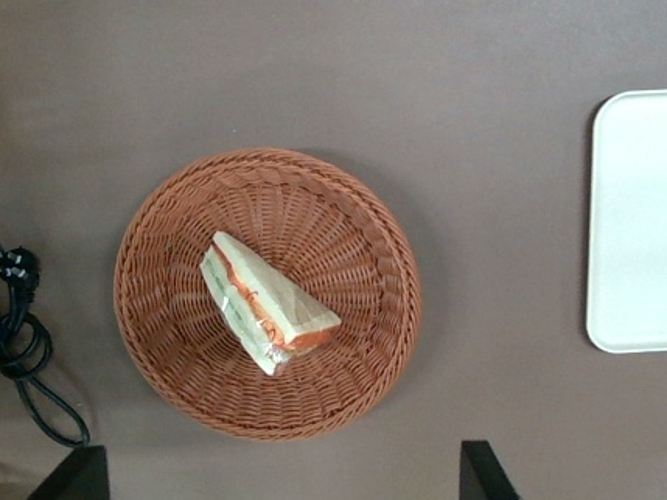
Need depth of pixel (293, 232) from the camera. Answer in a sentence.
Answer: That's 0.601 meters.
Could you work out the distance between pixel (604, 336) and the basket located at (268, 294)? Tell me briefly.
Answer: Around 0.356 meters, point to point.
What's the distance from my viewpoint to the basket located at (268, 294)? Tell me briefly.
Answer: Depth: 0.531 meters.
Report the depth value at pixel (661, 38). Tell me briefly.
Answer: Roughly 0.545 meters.
What's the distance from my viewpoint to pixel (215, 188)? Tell me briefly.
Answer: Around 0.581 meters.
Distance of pixel (604, 336) from the lens? Tell me briefly.
Answer: About 0.618 meters from the camera.
